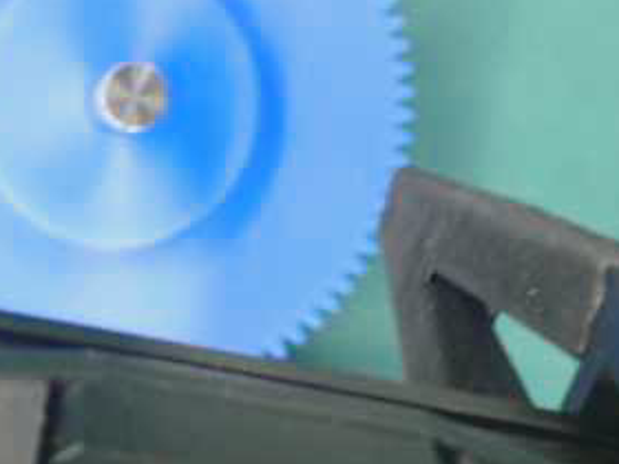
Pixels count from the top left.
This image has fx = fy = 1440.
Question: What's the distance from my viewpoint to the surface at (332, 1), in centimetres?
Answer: around 28.2 centimetres

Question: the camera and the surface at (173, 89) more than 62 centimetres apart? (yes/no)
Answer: no

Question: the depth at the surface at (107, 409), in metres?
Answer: around 0.095 metres

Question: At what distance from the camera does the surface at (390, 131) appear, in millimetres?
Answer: around 287 millimetres

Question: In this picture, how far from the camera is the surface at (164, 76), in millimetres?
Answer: around 264 millimetres

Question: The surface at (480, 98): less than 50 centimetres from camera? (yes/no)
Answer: yes

